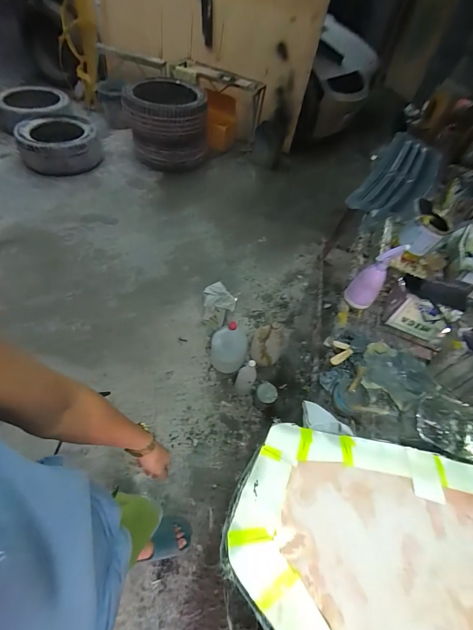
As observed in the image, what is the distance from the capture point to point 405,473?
502mm

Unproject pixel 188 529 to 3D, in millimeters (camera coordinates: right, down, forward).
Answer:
(-176, 780, 1128)

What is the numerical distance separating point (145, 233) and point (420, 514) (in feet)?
6.345

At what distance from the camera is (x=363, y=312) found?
36.94 inches

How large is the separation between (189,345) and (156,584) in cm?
94.6

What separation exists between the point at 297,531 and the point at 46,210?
2.300 metres

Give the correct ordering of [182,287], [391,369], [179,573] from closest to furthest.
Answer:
[391,369] < [179,573] < [182,287]

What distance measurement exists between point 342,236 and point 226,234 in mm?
758

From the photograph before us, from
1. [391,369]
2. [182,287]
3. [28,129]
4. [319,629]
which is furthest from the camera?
[28,129]

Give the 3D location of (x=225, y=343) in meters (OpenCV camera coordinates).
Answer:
(-0.050, 0.132, 1.440)

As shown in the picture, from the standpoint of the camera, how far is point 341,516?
0.457 metres

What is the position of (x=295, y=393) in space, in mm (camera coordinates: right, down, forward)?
(282, 378, 1487)

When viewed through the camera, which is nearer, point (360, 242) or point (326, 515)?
point (326, 515)

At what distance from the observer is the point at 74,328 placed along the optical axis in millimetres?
1540

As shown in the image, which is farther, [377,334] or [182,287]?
[182,287]

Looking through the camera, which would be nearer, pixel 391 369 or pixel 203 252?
pixel 391 369

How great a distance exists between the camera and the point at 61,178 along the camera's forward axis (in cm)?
214.3

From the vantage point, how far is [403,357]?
78.3 centimetres

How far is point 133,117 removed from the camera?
2.186m

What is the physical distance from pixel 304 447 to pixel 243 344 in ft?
3.737

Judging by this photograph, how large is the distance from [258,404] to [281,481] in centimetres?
95.9

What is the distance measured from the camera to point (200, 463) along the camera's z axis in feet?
4.257

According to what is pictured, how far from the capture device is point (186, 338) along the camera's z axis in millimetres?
1639
